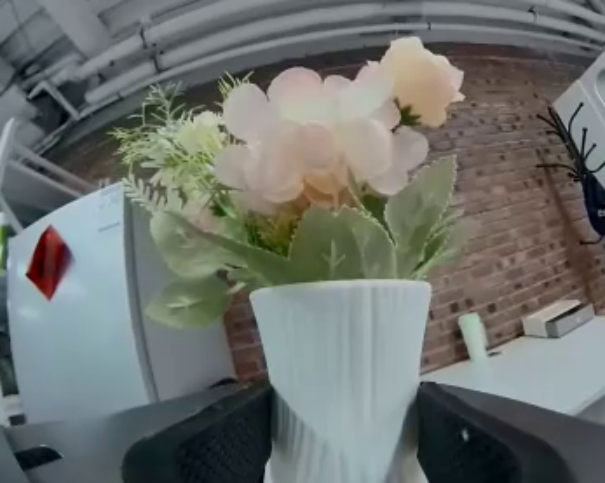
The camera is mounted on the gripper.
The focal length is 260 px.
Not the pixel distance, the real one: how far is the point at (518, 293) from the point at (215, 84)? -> Close to 197.9 cm.
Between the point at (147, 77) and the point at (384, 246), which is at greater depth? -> Looks like the point at (147, 77).
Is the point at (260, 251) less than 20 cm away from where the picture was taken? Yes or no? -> yes
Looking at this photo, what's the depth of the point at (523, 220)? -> I'd estimate 103.3 cm.
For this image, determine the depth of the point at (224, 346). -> That's 95.5 cm.
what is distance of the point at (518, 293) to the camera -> About 95.4 cm from the camera.
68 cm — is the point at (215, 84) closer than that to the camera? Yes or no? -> no
